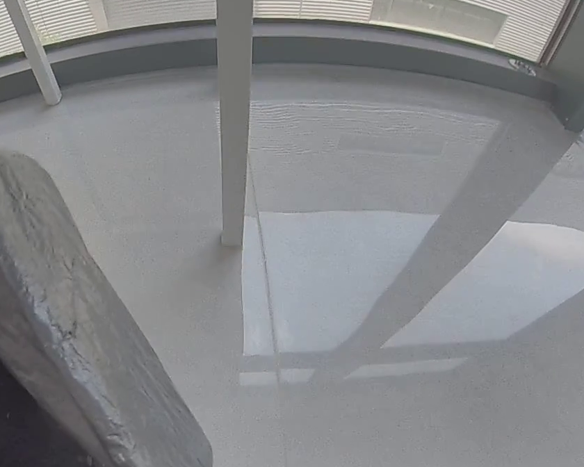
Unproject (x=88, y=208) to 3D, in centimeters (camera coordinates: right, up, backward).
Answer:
(-27.8, 4.8, -46.3)

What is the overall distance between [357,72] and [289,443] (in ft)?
2.292

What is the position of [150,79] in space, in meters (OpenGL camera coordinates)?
(-0.252, 0.309, -0.667)

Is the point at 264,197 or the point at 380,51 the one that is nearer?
the point at 264,197

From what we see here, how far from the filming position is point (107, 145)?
1.790 ft

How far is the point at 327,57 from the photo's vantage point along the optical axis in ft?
2.410

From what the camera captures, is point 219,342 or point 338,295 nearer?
point 219,342

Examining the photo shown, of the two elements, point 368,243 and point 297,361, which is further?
point 368,243

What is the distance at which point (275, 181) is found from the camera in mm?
533

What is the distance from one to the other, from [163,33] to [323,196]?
18.15 inches

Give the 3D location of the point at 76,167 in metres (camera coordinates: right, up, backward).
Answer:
(-0.324, 0.121, -0.511)

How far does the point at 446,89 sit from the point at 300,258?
574 millimetres

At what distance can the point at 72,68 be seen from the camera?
2.013ft

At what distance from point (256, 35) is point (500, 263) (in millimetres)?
559

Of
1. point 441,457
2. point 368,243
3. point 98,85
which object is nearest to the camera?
point 441,457

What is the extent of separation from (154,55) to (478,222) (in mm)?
616

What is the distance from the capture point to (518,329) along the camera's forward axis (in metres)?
0.454

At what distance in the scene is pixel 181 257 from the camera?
43.3 cm

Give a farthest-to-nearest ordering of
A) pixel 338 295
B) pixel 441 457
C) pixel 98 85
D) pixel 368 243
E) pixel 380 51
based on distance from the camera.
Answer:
pixel 380 51, pixel 98 85, pixel 368 243, pixel 338 295, pixel 441 457

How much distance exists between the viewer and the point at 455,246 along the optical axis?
0.516 m

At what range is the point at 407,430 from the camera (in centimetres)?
34.8

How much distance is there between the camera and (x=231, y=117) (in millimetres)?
314

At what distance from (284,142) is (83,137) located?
1.086 ft
